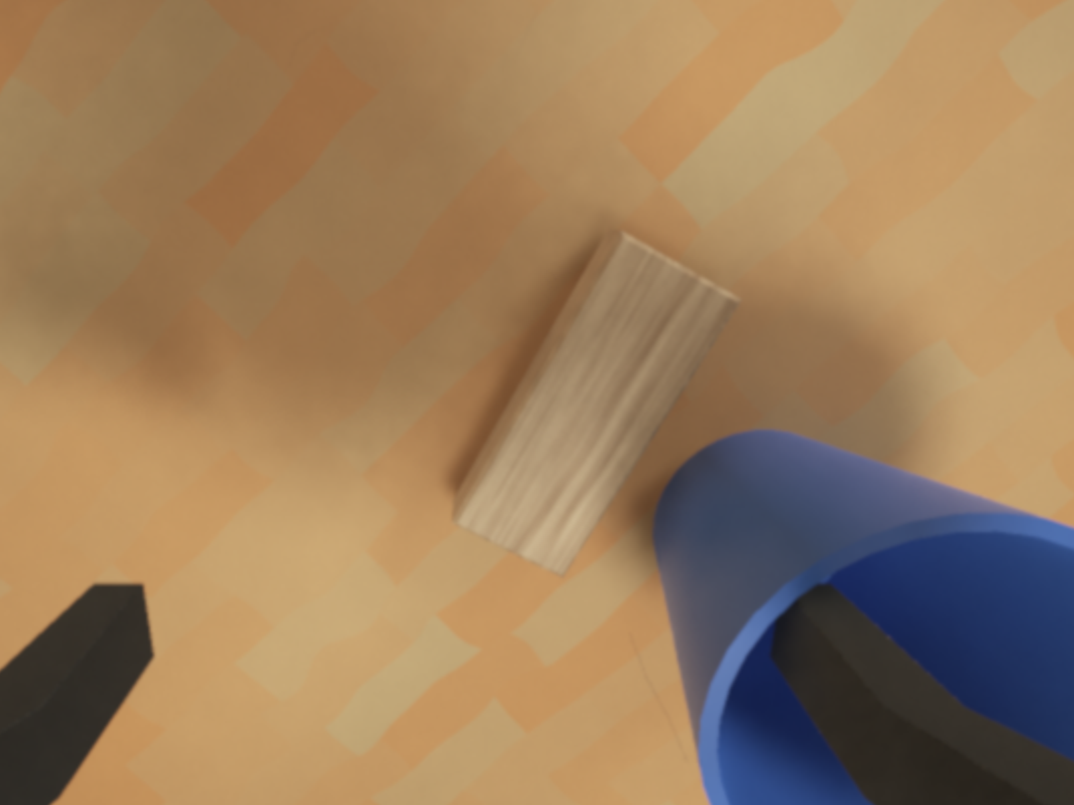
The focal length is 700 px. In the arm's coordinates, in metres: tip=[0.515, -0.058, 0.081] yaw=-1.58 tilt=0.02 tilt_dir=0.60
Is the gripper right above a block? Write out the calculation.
Block: pixel (591, 402)
Going straight down, the gripper lands at: (465, 467)
Offset right in the picture ≈ 0.029 m
Offset up in the picture ≈ 0.022 m
Picture right, in the arm's axes = (cos(yaw), sin(yaw)) = (cos(-1.58), sin(-1.58)) = (-0.009, -1.000)
Picture up, in the arm's axes = (-sin(yaw), cos(yaw)) = (1.000, -0.009)
Move = offset right × picture right + offset up × picture up = 0.029 × (-0.009, -1.000) + 0.022 × (1.000, -0.009) = (0.022, -0.029) m
Target = tip + move = (0.515, -0.058) + (0.022, -0.029) = (0.537, -0.087) m
Length of the move = √(0.022² + (-0.029)²) = 0.036 m
Lined up (within 0.02 m)? 0.036 ≥ 0.02, so no
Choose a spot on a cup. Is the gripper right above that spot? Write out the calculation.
Cup: pixel (928, 595)
Going straight down, the gripper lands at: (465, 467)
Offset right in the picture ≈ 0.105 m
Offset up in the picture ≈ -0.018 m
Picture right, in the arm's axes = (cos(yaw), sin(yaw)) = (cos(-1.58), sin(-1.58)) = (-0.009, -1.000)
Picture up, in the arm's axes = (-sin(yaw), cos(yaw)) = (1.000, -0.009)
Move = offset right × picture right + offset up × picture up = 0.105 × (-0.009, -1.000) + (-0.018) × (1.000, -0.009) = (-0.019, -0.105) m
Target = tip + move = (0.515, -0.058) + (-0.019, -0.105) = (0.496, -0.163) m
Length of the move = √((-0.019)² + (-0.105)²) = 0.107 m
Lined up (within 0.02 m)? 0.107 ≥ 0.02, so no
